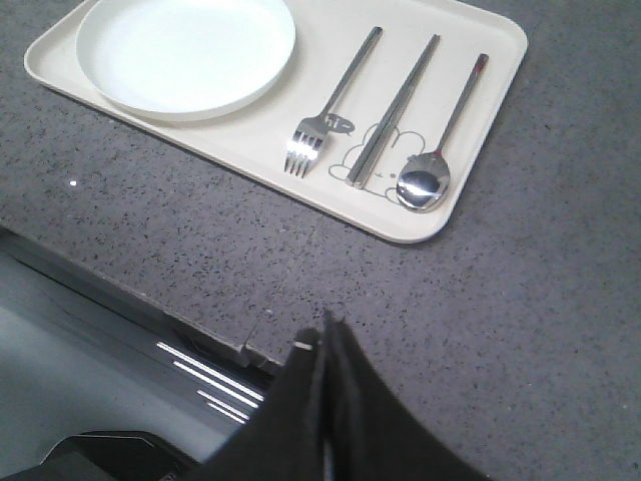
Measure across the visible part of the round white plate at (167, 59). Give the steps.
Real size ≈ 17.2 cm
Opposite edges: (78, 60), (286, 60)
Size in pixels = 286 - 78 = 208 px
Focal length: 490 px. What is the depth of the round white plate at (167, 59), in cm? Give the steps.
Depth = focal length · real size / size in pixels = 490 · 17.2 / 208 = 40.5 cm
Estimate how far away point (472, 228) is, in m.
0.354
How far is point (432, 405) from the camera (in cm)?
29.2
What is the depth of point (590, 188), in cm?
37.4
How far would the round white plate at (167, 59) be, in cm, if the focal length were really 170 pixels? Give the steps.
Depth = focal length · real size / size in pixels = 170 · 17.2 / 208 = 14.1 cm
